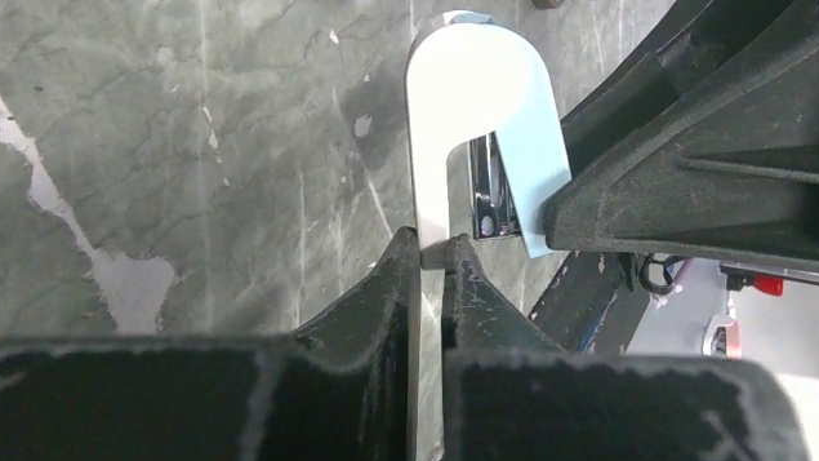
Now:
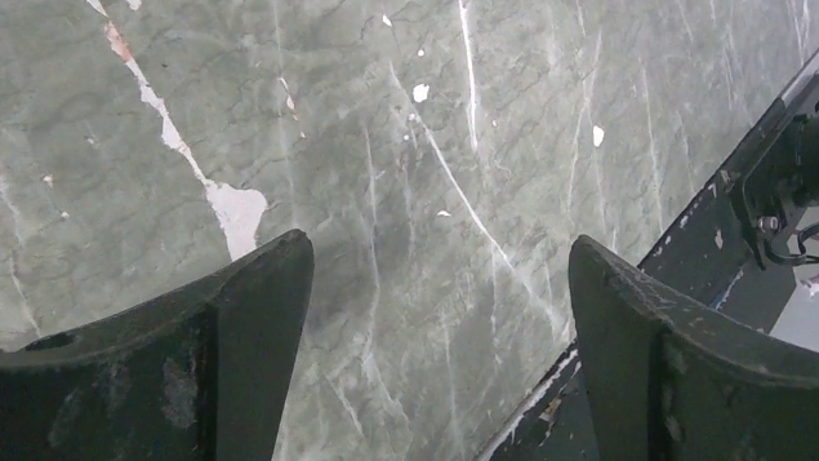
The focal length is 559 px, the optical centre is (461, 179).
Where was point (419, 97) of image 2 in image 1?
[361, 131]
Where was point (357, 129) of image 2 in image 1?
[291, 172]
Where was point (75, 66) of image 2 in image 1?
out of view
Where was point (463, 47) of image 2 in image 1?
hidden
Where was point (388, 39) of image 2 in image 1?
[334, 60]
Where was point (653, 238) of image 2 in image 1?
[553, 270]
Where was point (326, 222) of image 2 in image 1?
[247, 290]
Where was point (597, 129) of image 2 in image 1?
hidden
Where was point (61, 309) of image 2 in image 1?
out of view
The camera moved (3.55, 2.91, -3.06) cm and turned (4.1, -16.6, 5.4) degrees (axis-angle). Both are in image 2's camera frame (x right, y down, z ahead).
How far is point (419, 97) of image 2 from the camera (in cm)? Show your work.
Same point in image 1: (361, 131)
Lens distortion: small
With the camera's turn undone = (361, 131) rotated by (-4.1, 16.6, -5.4) degrees = (522, 173)
Parallax in x = 522 − 419 = 103 px
Pixels from centre = 522 − 461 = 61 px
Depth = (focal length × move right − pixels from centre × move ahead) ÷ parallax = (559 × 3.55 − 61 × (-3.06)) ÷ 103 = (1984.45 − (-186.66)) ÷ 103 = 2171.11 ÷ 103 = 21.1 cm
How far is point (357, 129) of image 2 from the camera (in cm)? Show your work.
Same point in image 1: (291, 172)
Lens distortion: small
With the camera's turn undone = (291, 172) rotated by (-4.1, 16.6, -5.4) degrees = (460, 220)
Parallax in x = 460 − 357 = 103 px
Pixels from centre = 460 − 461 = -1 px
Depth = (focal length × move right − pixels from centre × move ahead) ÷ parallax = (559 × 3.55 − (-1) × (-3.06)) ÷ 103 = (1984.45 − 3.06) ÷ 103 = 1981.39 ÷ 103 = 19.2 cm
